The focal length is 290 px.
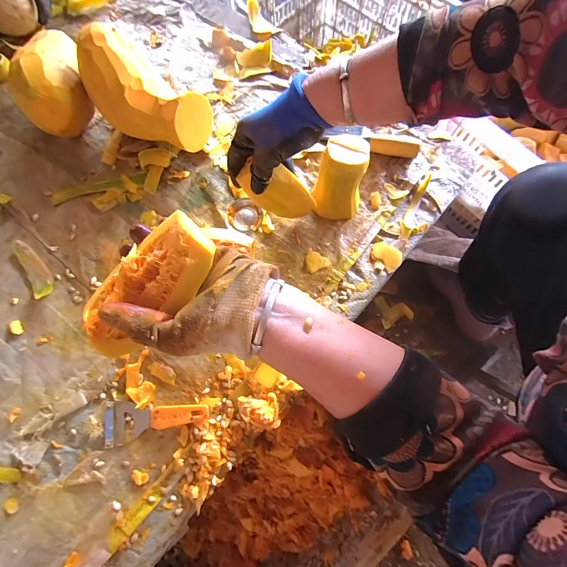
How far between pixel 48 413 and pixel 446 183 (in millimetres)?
709

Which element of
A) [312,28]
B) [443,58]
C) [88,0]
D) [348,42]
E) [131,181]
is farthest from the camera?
[312,28]

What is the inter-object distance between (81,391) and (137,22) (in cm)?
76.7

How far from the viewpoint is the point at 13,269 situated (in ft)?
1.571

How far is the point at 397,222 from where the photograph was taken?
0.488 meters

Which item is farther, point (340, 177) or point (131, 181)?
point (131, 181)

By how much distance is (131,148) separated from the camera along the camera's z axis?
53.4cm

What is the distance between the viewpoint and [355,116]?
0.997 ft

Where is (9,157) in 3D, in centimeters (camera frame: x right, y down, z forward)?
(-51.2, -23.5, 55.0)

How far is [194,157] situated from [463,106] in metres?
0.423

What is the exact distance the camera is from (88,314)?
0.240 metres

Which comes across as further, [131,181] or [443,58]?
[131,181]

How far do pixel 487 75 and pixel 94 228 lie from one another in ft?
1.809

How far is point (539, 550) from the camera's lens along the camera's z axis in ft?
0.485

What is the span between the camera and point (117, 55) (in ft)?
1.514

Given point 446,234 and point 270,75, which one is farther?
point 446,234

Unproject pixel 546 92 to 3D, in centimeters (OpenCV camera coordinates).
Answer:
(19.6, -14.3, 22.0)

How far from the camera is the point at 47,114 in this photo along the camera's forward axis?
1.569ft

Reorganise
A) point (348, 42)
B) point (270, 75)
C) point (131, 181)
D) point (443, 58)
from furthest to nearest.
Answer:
point (348, 42) → point (270, 75) → point (131, 181) → point (443, 58)

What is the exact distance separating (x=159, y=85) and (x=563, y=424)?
643mm

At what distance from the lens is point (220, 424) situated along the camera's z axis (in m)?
0.399

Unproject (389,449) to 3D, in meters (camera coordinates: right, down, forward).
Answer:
(0.076, 0.118, 0.209)

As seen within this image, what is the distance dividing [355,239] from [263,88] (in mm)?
371
